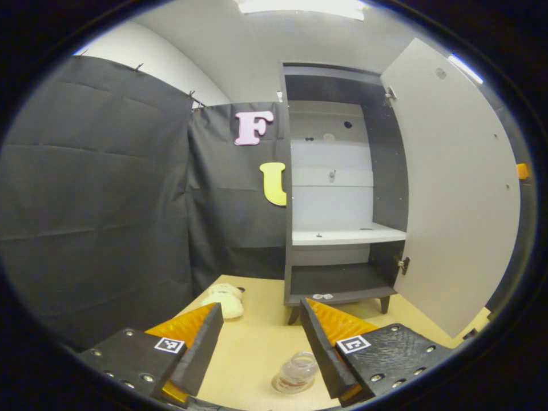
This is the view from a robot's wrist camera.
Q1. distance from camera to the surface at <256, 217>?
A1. around 1.11m

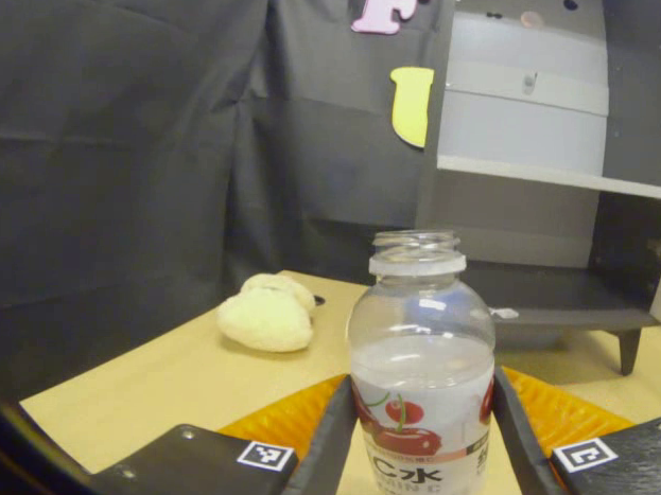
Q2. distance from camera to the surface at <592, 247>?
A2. around 0.54m

